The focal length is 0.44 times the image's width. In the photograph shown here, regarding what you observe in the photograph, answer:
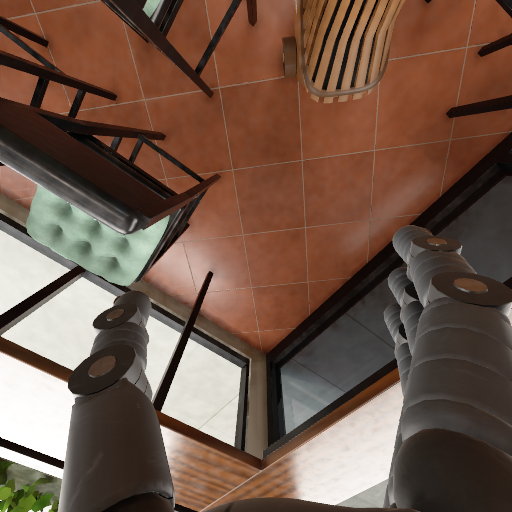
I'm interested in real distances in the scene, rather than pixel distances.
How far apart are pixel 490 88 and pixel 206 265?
5.968ft

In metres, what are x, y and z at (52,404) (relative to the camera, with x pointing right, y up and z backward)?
(-0.592, -0.432, -0.699)

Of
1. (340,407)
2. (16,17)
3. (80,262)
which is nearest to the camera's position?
(340,407)

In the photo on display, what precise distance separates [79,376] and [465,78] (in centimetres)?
181.0

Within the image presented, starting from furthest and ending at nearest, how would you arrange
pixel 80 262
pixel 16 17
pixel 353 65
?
1. pixel 16 17
2. pixel 353 65
3. pixel 80 262

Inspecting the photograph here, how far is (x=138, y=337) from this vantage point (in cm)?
10.3

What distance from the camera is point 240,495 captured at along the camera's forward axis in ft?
2.928

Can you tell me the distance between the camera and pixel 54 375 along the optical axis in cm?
65.2

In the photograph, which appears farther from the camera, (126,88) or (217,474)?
(126,88)

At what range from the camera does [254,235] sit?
155.0cm

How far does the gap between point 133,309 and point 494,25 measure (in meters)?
1.871

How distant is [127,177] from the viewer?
0.574 meters

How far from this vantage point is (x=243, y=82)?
1215 millimetres

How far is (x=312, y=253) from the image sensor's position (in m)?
1.593

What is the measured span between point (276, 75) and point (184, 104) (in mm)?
493

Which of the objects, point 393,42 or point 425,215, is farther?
point 425,215

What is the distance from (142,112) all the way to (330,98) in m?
0.962

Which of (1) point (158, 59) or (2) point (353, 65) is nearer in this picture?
(2) point (353, 65)

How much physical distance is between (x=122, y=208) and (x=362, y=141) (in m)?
1.317

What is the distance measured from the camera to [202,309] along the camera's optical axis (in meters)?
1.799

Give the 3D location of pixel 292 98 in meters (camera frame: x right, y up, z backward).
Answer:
(0.188, 0.813, -1.239)

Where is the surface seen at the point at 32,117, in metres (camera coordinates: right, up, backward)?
(-0.473, 0.293, -0.509)

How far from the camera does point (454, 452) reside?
33 mm
